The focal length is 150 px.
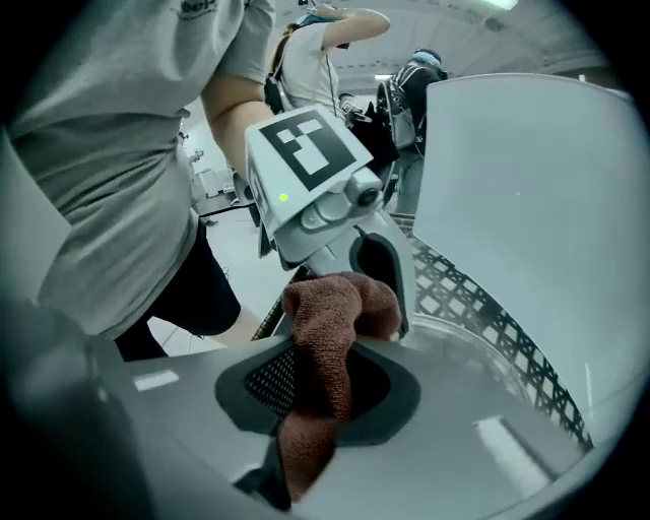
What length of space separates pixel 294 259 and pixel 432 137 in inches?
9.90

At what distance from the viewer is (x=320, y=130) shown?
3.55 inches

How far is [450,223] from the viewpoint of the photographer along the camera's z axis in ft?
0.596

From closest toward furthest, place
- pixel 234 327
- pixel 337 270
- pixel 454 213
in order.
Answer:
pixel 337 270, pixel 454 213, pixel 234 327

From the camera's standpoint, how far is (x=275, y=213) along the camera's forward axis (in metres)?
0.080

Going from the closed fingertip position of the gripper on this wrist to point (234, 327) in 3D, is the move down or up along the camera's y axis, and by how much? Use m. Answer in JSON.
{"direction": "down", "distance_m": 0.177}

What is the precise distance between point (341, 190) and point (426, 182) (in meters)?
0.185

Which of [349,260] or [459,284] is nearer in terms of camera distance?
[349,260]

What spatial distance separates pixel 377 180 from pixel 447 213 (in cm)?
16.0

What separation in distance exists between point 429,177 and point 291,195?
0.741 feet

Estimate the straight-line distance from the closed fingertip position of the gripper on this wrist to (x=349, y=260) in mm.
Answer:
59

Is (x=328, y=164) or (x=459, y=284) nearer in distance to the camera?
(x=328, y=164)

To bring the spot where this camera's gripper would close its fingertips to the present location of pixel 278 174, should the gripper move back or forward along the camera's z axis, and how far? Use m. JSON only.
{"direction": "back", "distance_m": 0.027}

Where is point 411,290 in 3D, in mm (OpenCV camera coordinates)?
(79, 30, 126)

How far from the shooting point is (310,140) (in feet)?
0.286

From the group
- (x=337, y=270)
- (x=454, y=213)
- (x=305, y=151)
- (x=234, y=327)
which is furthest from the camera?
(x=234, y=327)

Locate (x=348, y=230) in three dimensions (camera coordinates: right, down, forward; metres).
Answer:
(0.021, -0.023, 0.125)

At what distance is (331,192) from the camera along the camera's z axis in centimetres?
10.5

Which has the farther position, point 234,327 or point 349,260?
point 234,327

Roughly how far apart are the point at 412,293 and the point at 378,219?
0.075 metres

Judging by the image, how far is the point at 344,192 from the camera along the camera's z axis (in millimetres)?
109

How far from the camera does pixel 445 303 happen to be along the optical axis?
0.565 ft

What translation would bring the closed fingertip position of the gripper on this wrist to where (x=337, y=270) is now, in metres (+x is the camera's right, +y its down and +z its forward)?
(0.017, -0.043, 0.008)

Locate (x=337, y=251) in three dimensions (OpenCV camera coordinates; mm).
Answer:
(11, -5, 119)

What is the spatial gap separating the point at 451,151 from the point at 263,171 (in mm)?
228

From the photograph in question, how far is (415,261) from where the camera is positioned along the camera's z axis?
0.241 metres

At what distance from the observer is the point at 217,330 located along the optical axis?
0.381 metres
